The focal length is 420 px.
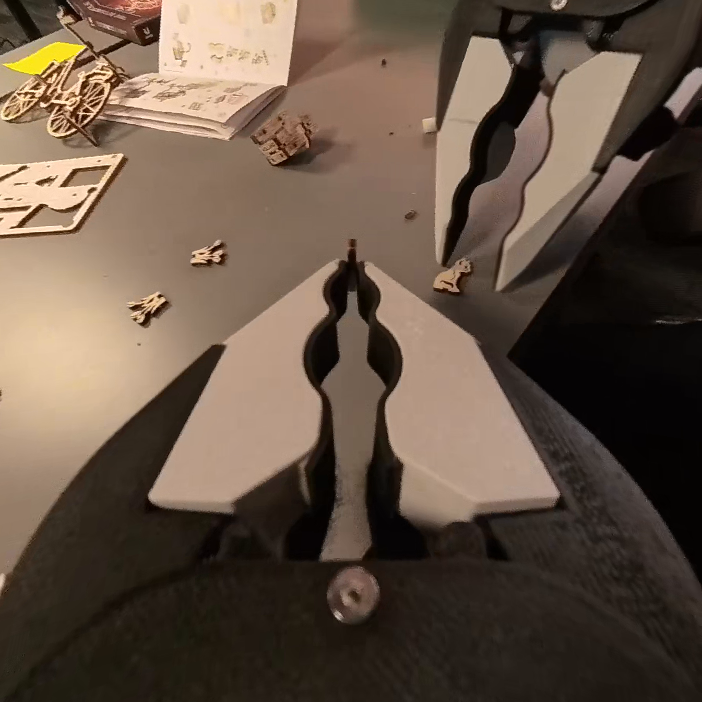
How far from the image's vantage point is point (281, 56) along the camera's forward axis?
13.94 inches

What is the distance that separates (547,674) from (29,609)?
61mm

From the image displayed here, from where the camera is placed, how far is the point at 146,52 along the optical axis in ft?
1.515

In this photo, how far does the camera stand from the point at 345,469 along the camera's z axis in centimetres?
17.4

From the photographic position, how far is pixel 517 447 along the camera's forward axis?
74 millimetres

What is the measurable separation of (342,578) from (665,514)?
0.793ft

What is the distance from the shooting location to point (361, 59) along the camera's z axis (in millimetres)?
371

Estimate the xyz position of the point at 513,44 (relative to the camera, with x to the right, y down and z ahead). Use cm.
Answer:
(7.2, -13.5, 16.9)

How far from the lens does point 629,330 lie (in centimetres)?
27.3

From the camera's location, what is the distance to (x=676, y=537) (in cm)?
21.9

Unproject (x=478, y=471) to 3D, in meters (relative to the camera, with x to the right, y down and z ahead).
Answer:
(0.021, 0.019, 0.071)

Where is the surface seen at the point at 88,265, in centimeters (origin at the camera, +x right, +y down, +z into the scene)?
(-16.7, -5.7, 26.6)

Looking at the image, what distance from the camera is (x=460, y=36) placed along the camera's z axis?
17.4 cm

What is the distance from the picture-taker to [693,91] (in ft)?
0.876
